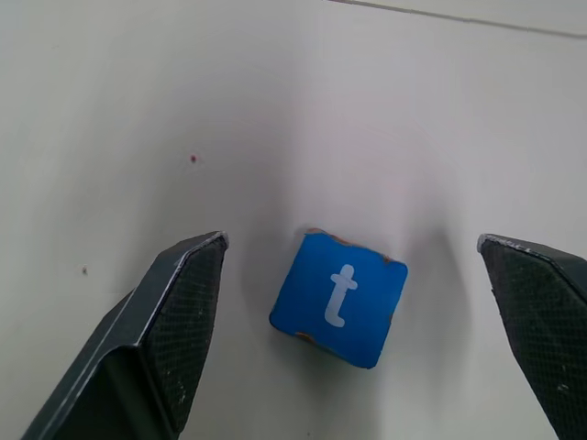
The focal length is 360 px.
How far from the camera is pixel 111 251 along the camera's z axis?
0.364 feet

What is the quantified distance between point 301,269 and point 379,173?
49 mm

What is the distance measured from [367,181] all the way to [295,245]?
34 mm

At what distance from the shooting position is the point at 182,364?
0.069 meters

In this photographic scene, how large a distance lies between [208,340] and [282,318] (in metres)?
0.020

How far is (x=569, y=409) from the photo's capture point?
0.220 feet

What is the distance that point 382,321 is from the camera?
0.096 metres

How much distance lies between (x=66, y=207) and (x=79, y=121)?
3.4cm

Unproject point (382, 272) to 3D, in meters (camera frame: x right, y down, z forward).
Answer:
(0.026, 0.015, 0.101)

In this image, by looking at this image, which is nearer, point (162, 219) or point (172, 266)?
point (172, 266)

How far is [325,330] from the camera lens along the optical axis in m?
0.094

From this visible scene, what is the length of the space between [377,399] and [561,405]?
44 millimetres

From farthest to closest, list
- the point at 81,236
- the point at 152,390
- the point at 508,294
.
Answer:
the point at 81,236 → the point at 508,294 → the point at 152,390

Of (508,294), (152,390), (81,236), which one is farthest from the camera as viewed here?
(81,236)

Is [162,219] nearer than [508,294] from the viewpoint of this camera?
No

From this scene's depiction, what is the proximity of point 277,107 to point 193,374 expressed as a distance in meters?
0.096

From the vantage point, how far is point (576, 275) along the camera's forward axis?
0.069 metres

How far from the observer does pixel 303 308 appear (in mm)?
96

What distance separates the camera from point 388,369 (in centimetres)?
10.3

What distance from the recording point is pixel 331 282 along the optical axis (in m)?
0.099

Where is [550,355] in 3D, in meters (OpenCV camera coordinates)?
(0.051, 0.026, 0.070)

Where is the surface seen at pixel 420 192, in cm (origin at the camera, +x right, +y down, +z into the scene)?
(4.6, -1.0, 12.5)

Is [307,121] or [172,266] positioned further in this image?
[307,121]
